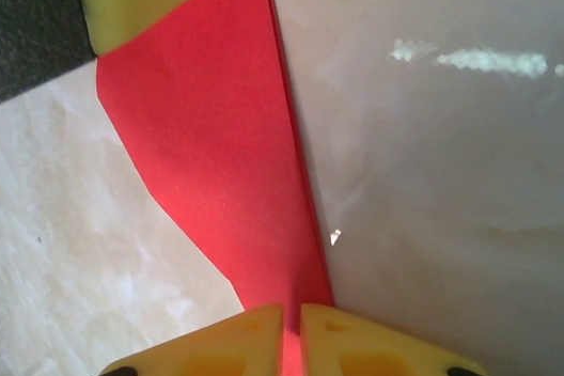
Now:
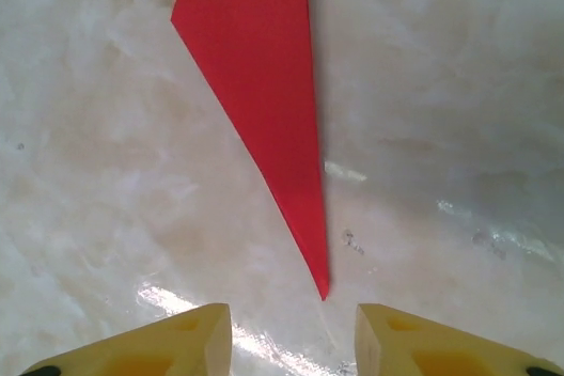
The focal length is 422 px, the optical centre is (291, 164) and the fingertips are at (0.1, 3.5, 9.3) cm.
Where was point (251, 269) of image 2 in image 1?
out of view
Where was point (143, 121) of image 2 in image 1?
[114, 207]
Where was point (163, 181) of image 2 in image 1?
[156, 290]
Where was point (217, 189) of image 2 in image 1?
[214, 309]
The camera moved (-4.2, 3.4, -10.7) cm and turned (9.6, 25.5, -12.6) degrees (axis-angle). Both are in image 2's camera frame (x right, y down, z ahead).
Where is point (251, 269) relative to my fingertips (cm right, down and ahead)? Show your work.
Match in image 1: out of view, so can't triangulate
Depth by eye ≈ 18.7 cm
Right of the camera = (x - centre x) × depth / focal length = (251 - 291) × 18.7 / 422 = -1.8 cm
Down from the camera = (y - centre y) × depth / focal length = (269 - 164) × 18.7 / 422 = 4.7 cm
Offset = (right, down, depth) - fingertips = (-1.8, 4.7, 18.7) - (0.1, 3.5, 9.3) = (-1.9, 1.2, 9.4) cm
Would the fingertips close on that exact spot? no
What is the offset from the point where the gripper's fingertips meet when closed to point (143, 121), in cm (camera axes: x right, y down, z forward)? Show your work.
Match in image 1: (114, 207)
Lens distortion: small
Without the rotation = (114, 207) rotated by (-9.6, -25.5, 12.6) degrees = (-211, 229)
Disparity in x = -211 - 143 = -354 px
Pixels from centre = -211 - 291 = -502 px
Depth = (focal length × move right - pixels from centre × move ahead) / disparity = (422 × (-4.2) - (-502) × (-10.7)) / (-354) = (-1772.4 - 5371.4) / (-354) = -7143.8 / (-354) = 20.2 cm
Right of the camera = (x - centre x) × depth / focal length = (143 - 291) × 20.2 / 422 = -7.1 cm
Down from the camera = (y - centre y) × depth / focal length = (121 - 164) × 20.2 / 422 = -2.1 cm
Offset = (right, down, depth) - fingertips = (-7.1, -2.1, 20.2) - (0.1, 3.5, 9.3) = (-7.2, -5.6, 10.9) cm
Would the fingertips close on that exact spot? no
